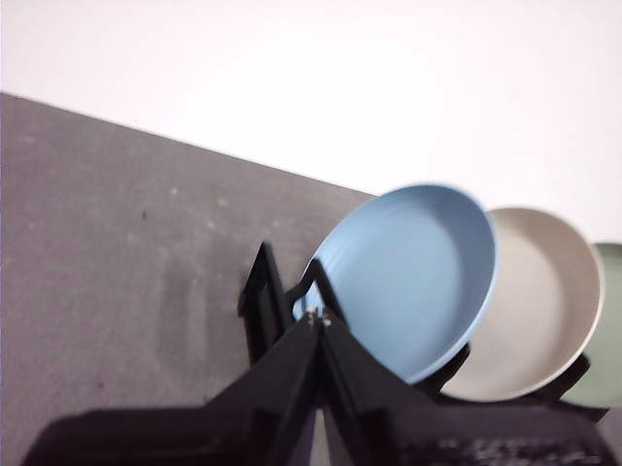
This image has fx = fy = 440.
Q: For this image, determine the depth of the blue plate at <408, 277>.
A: It's roughly 40.0 cm from the lens.
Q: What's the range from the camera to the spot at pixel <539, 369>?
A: Close to 36.5 cm.
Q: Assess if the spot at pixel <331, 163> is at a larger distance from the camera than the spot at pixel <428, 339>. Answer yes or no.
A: yes
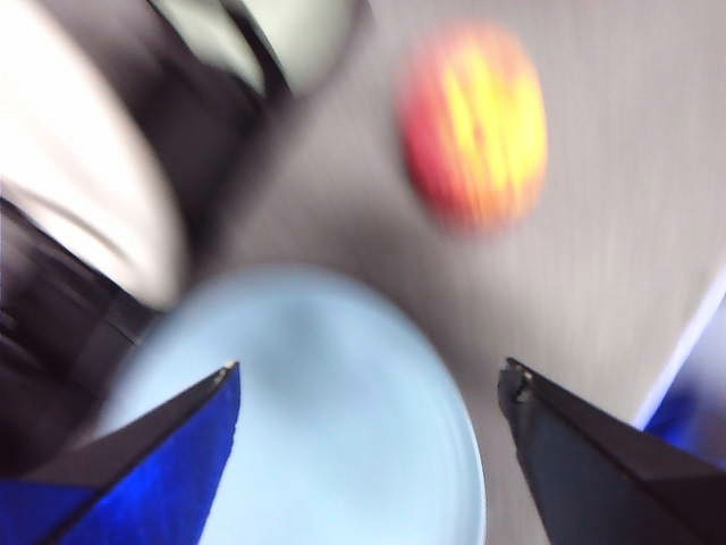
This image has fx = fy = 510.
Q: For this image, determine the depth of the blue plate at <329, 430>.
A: It's roughly 26.8 cm from the lens.
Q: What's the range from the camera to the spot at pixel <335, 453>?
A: Close to 26.4 cm.
